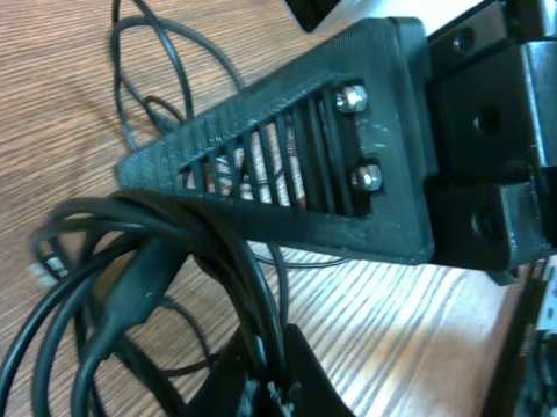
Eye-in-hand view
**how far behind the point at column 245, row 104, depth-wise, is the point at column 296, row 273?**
159 mm

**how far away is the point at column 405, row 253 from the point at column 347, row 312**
191 mm

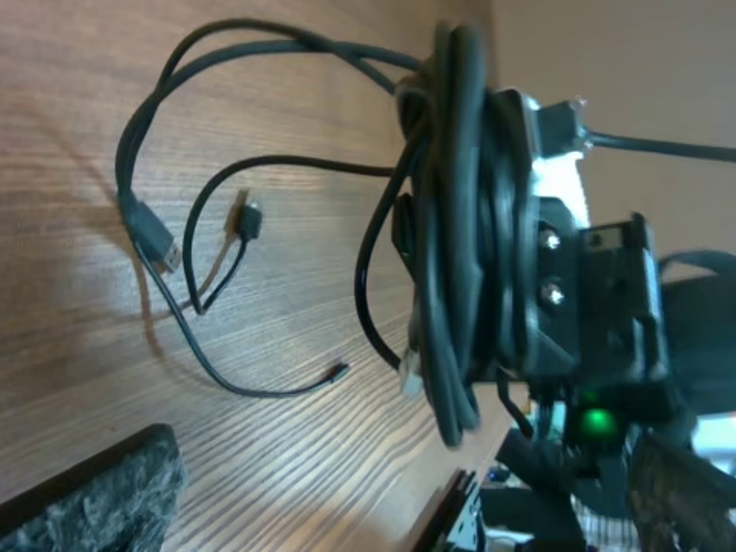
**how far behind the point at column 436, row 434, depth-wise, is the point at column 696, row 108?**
195 mm

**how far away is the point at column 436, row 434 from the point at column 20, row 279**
432 mm

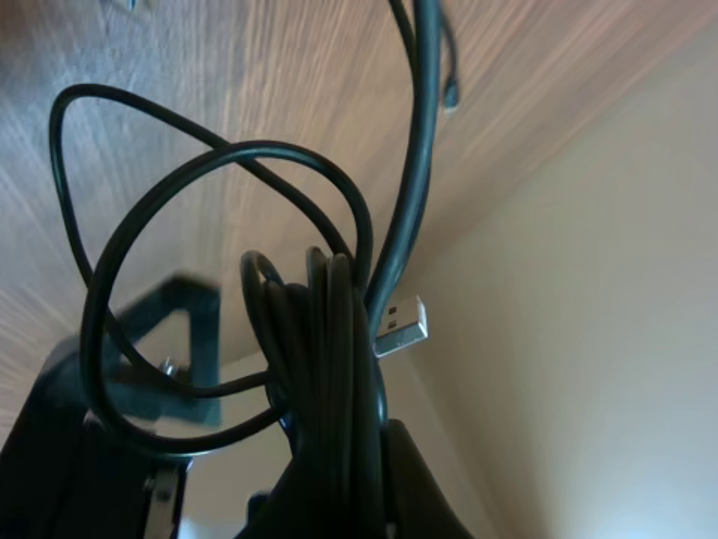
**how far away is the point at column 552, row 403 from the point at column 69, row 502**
686 mm

